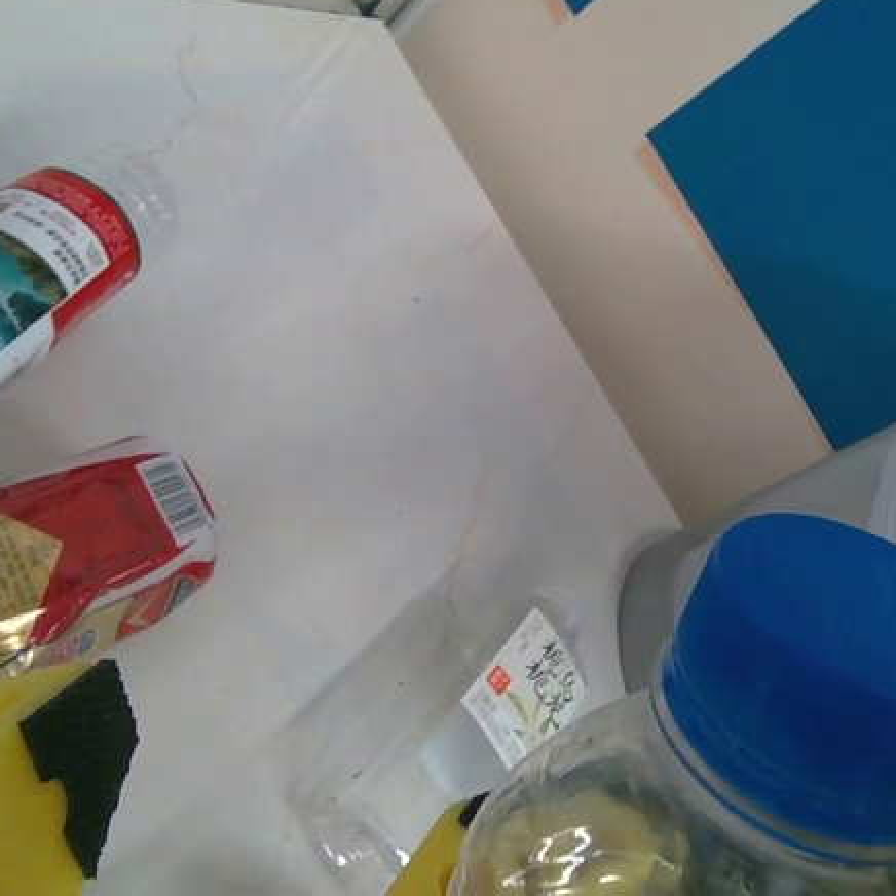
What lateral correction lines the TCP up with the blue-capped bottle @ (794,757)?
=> right by 2.6 centimetres
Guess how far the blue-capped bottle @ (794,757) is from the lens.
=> 7.8 centimetres
